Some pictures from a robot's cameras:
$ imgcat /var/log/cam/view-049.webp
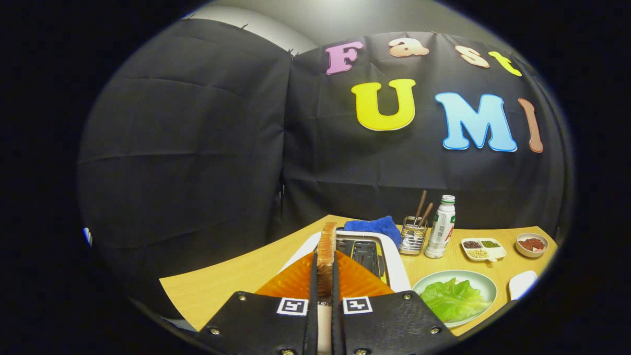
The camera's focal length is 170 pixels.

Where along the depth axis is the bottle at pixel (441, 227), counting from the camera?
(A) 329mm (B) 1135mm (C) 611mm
A
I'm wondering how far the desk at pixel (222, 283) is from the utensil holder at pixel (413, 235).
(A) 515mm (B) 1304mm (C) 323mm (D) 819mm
A
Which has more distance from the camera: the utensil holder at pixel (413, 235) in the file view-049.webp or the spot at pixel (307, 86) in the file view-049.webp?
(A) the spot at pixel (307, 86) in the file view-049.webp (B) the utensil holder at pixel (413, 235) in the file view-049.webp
A
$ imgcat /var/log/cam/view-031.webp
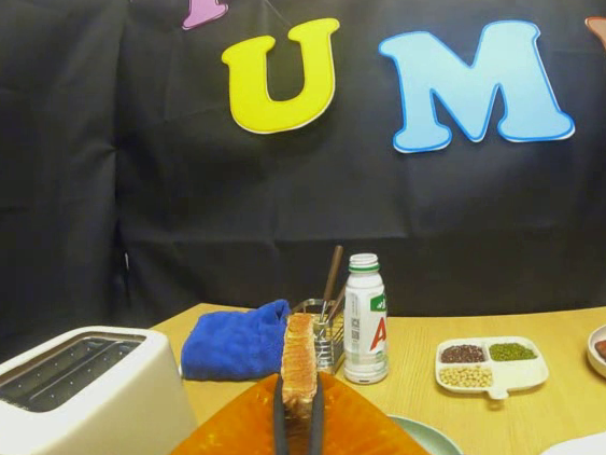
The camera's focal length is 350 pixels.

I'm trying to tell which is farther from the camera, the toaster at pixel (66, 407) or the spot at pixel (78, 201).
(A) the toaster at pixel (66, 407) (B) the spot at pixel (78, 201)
B
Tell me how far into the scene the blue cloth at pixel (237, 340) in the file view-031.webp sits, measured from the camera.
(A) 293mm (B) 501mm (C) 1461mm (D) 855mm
B
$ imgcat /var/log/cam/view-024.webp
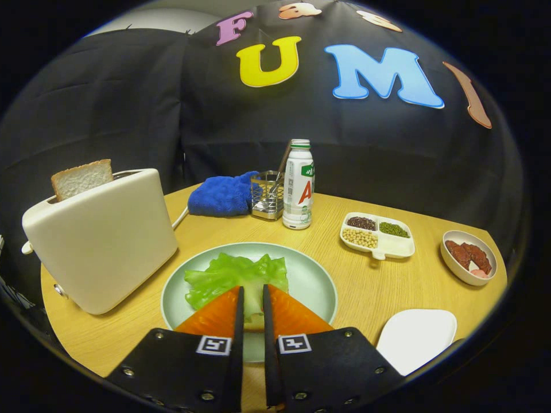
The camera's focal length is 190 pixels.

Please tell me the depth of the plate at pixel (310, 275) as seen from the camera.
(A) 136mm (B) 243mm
B
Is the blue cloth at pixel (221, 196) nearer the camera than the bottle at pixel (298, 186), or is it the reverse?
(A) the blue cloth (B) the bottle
B
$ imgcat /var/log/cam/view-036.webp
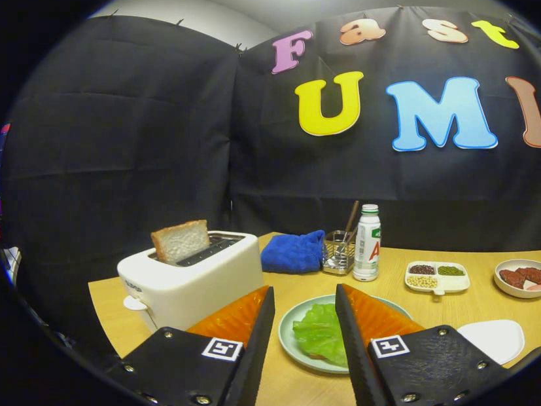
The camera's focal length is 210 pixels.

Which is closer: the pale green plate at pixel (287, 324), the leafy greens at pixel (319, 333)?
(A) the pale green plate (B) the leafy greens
B
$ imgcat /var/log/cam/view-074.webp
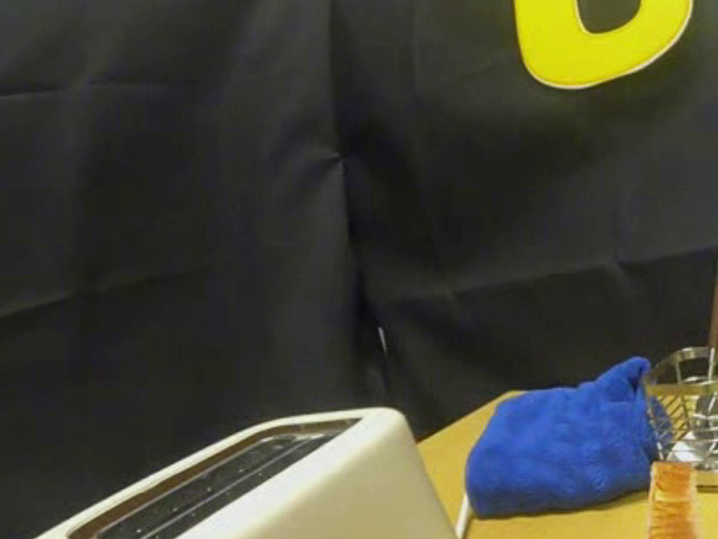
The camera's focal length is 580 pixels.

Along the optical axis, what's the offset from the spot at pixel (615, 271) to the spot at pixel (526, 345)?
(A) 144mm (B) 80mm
A
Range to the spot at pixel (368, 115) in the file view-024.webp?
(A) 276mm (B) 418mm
B
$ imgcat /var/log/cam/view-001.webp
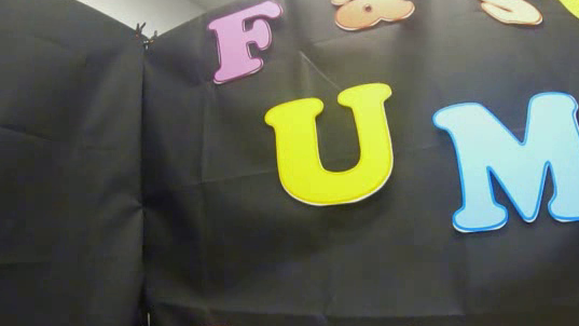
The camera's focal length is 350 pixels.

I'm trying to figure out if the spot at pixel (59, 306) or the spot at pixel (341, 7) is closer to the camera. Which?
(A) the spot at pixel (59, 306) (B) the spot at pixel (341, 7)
A
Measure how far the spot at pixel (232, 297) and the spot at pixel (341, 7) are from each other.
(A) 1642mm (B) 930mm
B
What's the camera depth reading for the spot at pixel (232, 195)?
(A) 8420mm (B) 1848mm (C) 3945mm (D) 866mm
D
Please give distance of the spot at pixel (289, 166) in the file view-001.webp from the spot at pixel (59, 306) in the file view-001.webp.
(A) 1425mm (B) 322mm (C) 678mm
C
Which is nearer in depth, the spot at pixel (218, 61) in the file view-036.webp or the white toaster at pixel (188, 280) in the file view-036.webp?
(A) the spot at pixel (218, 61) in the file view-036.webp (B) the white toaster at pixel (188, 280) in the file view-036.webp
B
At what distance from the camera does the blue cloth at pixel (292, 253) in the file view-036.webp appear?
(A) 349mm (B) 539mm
B
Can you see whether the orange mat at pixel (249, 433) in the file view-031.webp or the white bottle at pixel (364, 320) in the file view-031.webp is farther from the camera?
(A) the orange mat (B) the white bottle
B
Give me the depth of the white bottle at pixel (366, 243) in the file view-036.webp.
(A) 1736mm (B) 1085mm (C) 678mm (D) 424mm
D
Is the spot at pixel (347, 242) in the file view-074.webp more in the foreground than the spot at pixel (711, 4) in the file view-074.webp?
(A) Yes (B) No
B
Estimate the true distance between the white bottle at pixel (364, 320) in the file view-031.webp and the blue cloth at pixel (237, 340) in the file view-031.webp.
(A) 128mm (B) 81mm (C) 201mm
C
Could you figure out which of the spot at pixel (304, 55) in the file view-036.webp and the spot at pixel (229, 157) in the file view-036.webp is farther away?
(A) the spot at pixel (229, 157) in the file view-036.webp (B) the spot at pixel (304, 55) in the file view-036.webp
A
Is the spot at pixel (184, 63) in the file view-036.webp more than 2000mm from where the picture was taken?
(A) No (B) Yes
A
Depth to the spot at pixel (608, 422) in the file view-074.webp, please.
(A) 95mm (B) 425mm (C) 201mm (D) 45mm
B
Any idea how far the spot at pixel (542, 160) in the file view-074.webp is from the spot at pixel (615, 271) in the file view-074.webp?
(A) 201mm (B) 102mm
A
